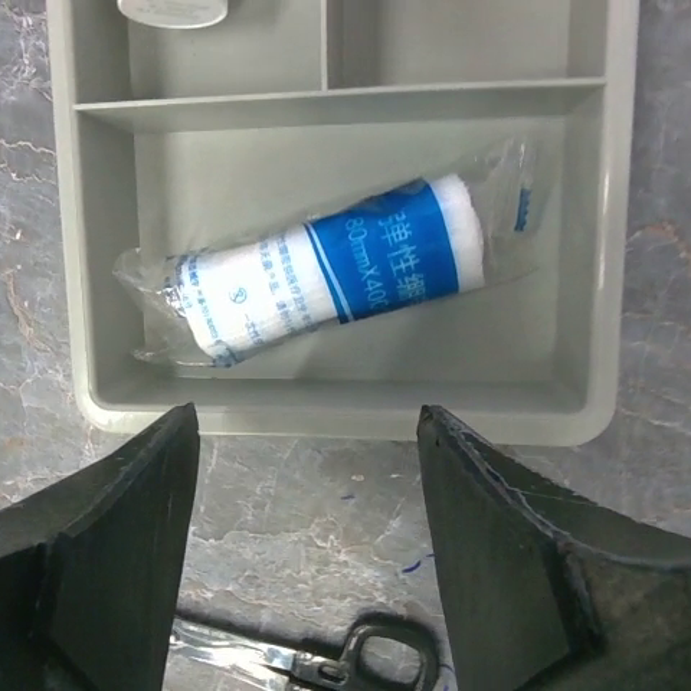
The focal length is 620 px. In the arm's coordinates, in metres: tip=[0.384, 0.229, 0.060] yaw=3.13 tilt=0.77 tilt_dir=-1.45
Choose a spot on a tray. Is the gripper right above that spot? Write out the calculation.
Tray: at (233, 125)
Going straight down, the gripper lands at: (316, 402)
Offset right in the image ≈ -0.028 m
Offset up in the image ≈ 0.079 m
Image right, in the arm's axes = (cos(yaw), sin(yaw)) = (cos(3.13), sin(3.13)) = (-1.000, 0.012)
Image up, in the arm's axes = (-sin(yaw), cos(yaw)) = (-0.012, -1.000)
Move = offset right × image right + offset up × image up = -0.028 × (-1.000, 0.012) + 0.079 × (-0.012, -1.000) = (0.027, -0.079) m
New position = tip + move = (0.384, 0.229) + (0.027, -0.079) = (0.411, 0.150) m
Distance to move = √(0.027² + (-0.079)²) = 0.083 m
Lined up (within 0.02 m)? 0.083 ≥ 0.02, so no
